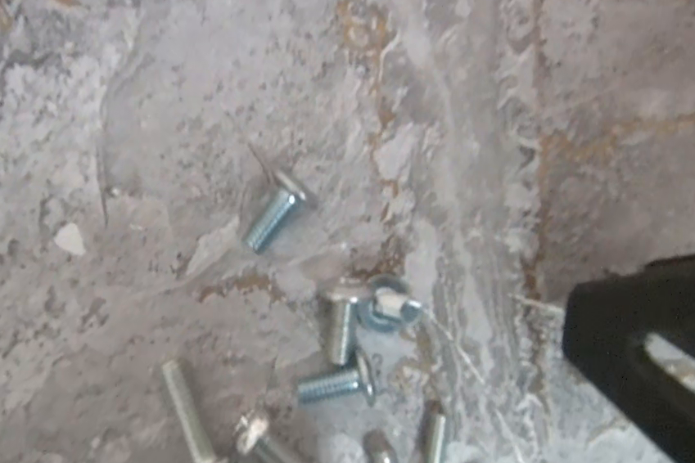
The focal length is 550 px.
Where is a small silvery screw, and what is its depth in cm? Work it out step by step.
Pixel: (337, 383)
Opposite edges: (309, 377), (372, 378)
Span in the image = √((372 − 309)² + (378 − 377)²) = 63 px
Actual span ≈ 1.3 cm
Distance = focal length × actual span / span in the image = 550 × 1.3 / 63 = 11.3 cm
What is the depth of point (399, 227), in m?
0.11
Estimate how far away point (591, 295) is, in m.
0.10
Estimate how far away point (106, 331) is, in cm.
10.5
